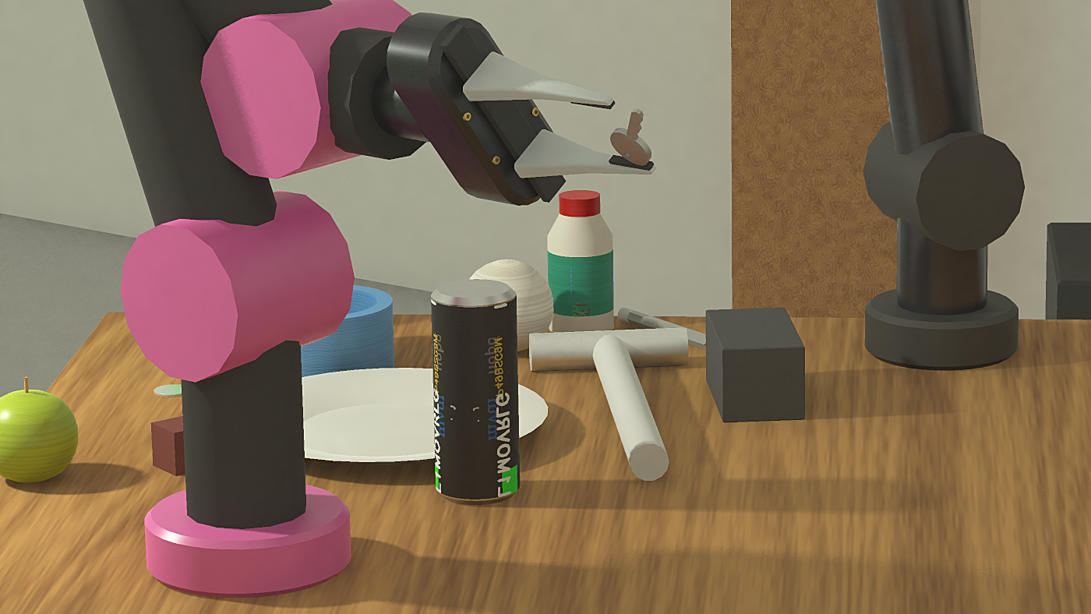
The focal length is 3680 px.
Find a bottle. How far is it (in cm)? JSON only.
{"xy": [580, 265], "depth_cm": 265.2}
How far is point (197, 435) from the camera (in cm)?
214.4
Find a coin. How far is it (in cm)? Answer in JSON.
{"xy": [168, 390], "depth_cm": 254.2}
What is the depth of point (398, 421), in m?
2.455
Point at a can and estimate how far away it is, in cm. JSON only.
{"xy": [475, 391], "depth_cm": 227.1}
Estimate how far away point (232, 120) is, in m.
2.103
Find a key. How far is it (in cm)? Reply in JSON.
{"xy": [630, 140], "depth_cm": 194.0}
